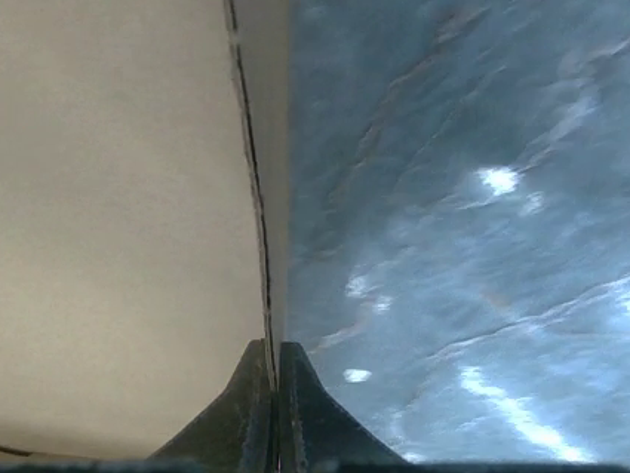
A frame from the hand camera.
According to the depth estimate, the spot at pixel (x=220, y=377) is 7.6 inches from the camera.
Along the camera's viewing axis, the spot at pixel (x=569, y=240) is 5.5 inches out.
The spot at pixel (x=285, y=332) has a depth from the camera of 7.1 inches.
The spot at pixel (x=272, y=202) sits 5.9 inches from the camera.
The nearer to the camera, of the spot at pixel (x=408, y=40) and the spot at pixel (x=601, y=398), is the spot at pixel (x=408, y=40).
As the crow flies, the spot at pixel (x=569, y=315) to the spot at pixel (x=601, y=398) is 1.3 inches.
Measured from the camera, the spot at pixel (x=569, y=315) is 6.0 inches away.
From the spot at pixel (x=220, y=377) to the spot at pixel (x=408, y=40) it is 4.9 inches.
